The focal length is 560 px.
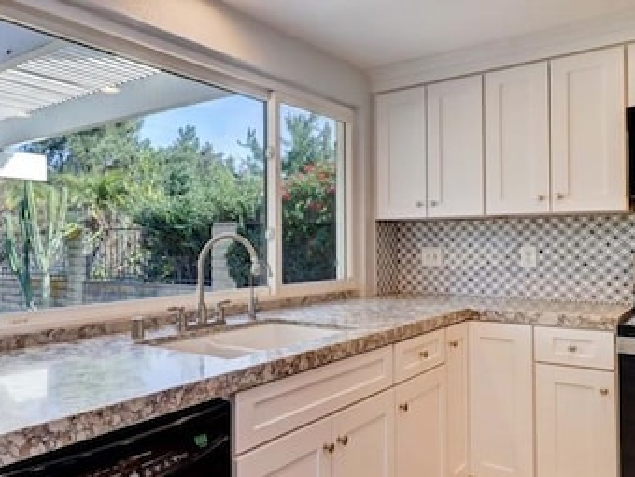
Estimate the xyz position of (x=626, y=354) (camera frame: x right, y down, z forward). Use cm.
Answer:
(120, 46, 243)

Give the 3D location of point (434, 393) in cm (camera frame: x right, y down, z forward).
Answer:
(47, 66, 245)

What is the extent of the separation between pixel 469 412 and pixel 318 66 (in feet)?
6.12

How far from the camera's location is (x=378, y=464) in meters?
2.00

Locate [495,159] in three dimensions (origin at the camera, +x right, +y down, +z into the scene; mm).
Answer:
(885, -400, 3058)

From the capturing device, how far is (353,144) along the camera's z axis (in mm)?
3352

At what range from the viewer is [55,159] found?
1773 millimetres

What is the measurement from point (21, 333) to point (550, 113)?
2581 mm

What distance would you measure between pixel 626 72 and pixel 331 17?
1.35 metres

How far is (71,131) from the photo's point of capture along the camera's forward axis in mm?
1840

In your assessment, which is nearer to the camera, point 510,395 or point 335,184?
point 510,395

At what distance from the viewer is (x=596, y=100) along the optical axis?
112 inches

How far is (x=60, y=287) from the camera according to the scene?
176 cm

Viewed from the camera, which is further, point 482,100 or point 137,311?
point 482,100

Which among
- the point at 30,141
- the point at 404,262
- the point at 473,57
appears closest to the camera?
the point at 30,141

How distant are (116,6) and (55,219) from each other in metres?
0.75

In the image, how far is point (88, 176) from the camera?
1.90 metres

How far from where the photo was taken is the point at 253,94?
2.66 meters

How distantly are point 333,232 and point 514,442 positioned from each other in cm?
138

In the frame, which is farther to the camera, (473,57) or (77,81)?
(473,57)

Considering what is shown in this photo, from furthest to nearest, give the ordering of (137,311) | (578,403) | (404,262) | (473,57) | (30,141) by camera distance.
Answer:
(404,262), (473,57), (578,403), (137,311), (30,141)

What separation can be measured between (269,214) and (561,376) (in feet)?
4.83

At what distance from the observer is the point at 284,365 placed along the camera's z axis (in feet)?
5.01
